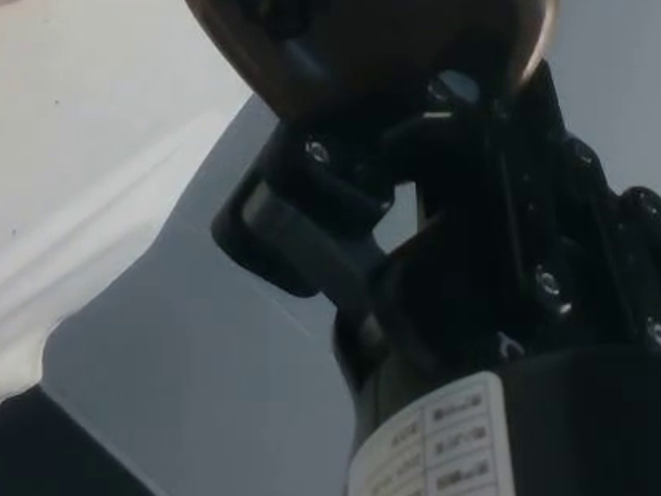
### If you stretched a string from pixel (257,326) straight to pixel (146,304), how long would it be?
17 centimeters

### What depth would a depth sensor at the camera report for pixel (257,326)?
145 centimeters

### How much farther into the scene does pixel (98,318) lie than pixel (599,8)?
22 centimeters

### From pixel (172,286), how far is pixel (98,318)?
12 centimeters

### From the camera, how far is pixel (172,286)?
145 centimeters

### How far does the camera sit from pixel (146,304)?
146 centimeters

